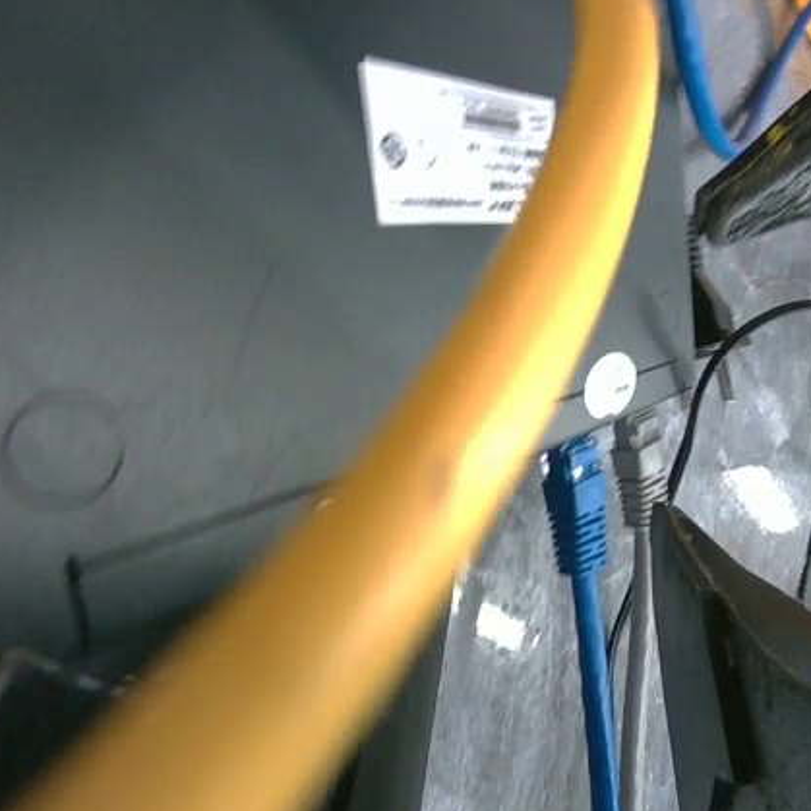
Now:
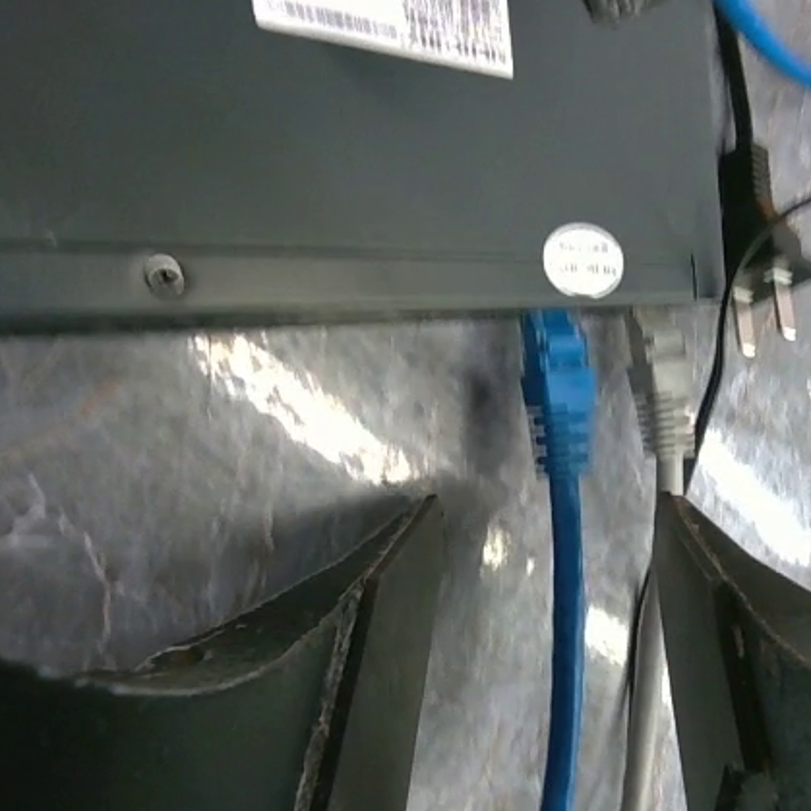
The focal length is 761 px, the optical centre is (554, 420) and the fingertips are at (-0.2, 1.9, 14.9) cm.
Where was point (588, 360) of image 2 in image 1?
[600, 464]
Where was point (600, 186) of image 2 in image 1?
[617, 312]
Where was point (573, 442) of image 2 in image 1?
[593, 541]
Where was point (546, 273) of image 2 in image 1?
[586, 404]
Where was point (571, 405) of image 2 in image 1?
[591, 510]
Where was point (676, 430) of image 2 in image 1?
[652, 502]
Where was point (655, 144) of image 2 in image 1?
[651, 258]
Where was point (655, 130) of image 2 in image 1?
[651, 245]
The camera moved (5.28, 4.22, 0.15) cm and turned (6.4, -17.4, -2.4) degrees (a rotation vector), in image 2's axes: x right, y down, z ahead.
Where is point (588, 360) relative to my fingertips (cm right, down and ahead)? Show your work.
In image 1: (600, 464)
Lens distortion: small
Corrected for the turn = (600, 464) rotated by (-6.4, 17.4, 2.4) degrees = (843, 564)
Disparity in x = 843 - 588 = 255 px
Pixels from centre = 843 - 554 = 289 px
Depth = (focal length · move right - pixels from centre · move ahead) / disparity = (761 · 5.28 - 289 · 0.15) / 255 = (4018.08 - 43.35) / 255 = 3974.73 / 255 = 15.6 cm
Right of the camera = (x - centre x) · depth / focal length = (588 - 554) · 15.6 / 761 = 0.7 cm
Down from the camera = (y - centre y) · depth / focal length = (360 - 420) · 15.6 / 761 = -1.2 cm
Offset = (right, down, depth) - fingertips = (0.7, -1.2, 15.6) - (-0.2, 1.9, 14.9) = (0.9, -3.1, 0.7) cm
Between the fingers? no
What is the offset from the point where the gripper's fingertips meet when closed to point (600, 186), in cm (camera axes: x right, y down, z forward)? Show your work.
In image 1: (617, 312)
Lens distortion: small
Corrected for the turn = (617, 312) rotated by (-6.4, 17.4, 2.4) degrees = (865, 401)
Disparity in x = 865 - 600 = 265 px
Pixels from centre = 865 - 554 = 311 px
Depth = (focal length · move right - pixels from centre · move ahead) / disparity = (761 · 5.28 - 311 · 0.15) / 265 = (4018.08 - 46.65) / 265 = 3971.43 / 265 = 15.0 cm
Right of the camera = (x - centre x) · depth / focal length = (600 - 554) · 15.0 / 761 = 0.9 cm
Down from the camera = (y - centre y) · depth / focal length = (186 - 420) · 15.0 / 761 = -4.6 cm
Offset = (right, down, depth) - fingertips = (0.9, -4.6, 15.0) - (-0.2, 1.9, 14.9) = (1.1, -6.5, 0.1) cm
Between the fingers? no
